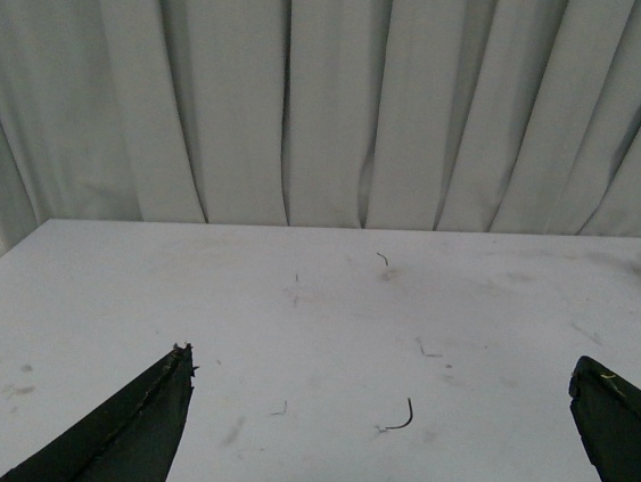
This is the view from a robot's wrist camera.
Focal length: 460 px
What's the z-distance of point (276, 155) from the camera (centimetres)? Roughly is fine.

Depth: 62 centimetres.

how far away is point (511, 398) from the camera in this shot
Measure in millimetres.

Roughly 416 millimetres from the viewpoint.

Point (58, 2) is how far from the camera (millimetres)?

Maybe 538 millimetres.

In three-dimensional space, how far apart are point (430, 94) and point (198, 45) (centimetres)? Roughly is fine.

I get 29 centimetres.

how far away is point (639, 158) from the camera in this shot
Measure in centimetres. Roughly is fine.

61 centimetres from the camera.

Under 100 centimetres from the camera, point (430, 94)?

Yep.

